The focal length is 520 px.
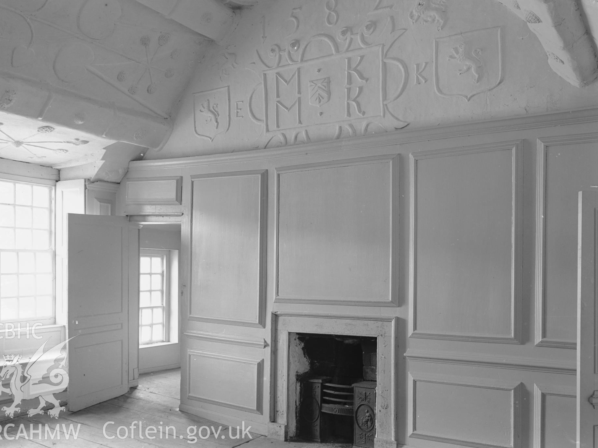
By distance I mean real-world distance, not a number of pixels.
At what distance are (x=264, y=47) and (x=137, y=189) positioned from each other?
7.57 ft

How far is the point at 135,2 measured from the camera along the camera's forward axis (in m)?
4.92

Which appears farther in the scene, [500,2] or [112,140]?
[112,140]

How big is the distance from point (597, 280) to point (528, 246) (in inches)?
40.3

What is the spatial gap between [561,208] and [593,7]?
1882 mm

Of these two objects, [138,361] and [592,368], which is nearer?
[592,368]

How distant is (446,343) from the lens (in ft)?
14.4

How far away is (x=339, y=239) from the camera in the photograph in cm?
495

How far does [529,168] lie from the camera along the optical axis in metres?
4.15

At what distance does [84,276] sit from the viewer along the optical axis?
600 cm

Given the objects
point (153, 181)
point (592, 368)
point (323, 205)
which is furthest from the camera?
point (153, 181)

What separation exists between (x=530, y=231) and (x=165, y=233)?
17.9 feet

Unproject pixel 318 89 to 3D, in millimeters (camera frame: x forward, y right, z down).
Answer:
(5149, 192, -1328)

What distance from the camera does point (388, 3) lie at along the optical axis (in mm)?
4793

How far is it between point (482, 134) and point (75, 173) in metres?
4.90

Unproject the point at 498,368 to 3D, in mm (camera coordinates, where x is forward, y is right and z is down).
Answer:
(4171, 1582, 1155)

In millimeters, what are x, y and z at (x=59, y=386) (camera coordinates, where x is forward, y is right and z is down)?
(5883, -2696, 1836)

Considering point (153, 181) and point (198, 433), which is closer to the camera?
point (198, 433)

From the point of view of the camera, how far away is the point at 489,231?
4264 millimetres

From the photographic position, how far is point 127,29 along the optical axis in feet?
16.8

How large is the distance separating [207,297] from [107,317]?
4.63ft

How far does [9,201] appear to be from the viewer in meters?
6.29

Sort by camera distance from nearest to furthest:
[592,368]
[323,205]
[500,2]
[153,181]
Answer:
[592,368] < [500,2] < [323,205] < [153,181]
